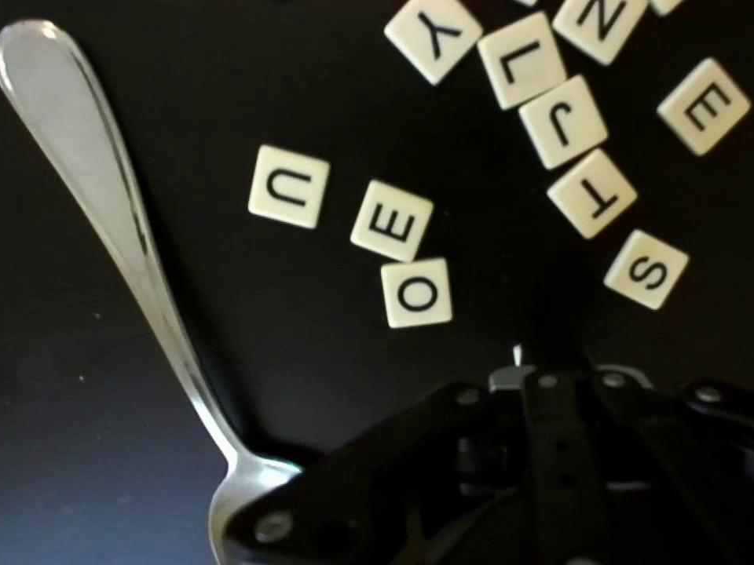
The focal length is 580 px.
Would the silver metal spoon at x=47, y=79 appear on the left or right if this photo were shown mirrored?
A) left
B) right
B)

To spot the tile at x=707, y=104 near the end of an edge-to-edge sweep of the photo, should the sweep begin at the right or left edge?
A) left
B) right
A)

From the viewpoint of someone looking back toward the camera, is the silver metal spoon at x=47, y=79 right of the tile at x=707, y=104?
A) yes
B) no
A)

